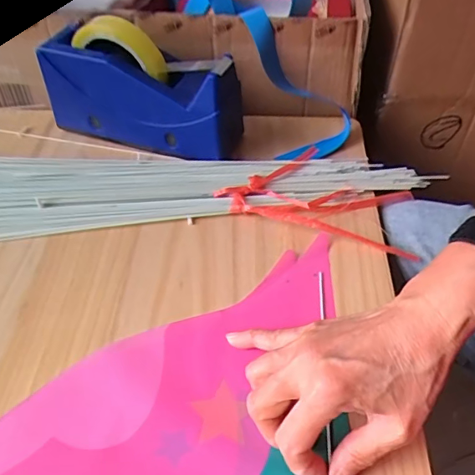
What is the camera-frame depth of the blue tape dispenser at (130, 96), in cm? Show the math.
Edges: (40, 73), (243, 114)
Actual size across the line of sight ≈ 21.6 cm
Apparent size = sqrt((243 - 40)^2 + (114 - 73)^2) = 207 px
Focal length ≈ 470 px
Distance = focal length * actual size / apparent size = 470 * 21.6 / 207 = 49.0 cm
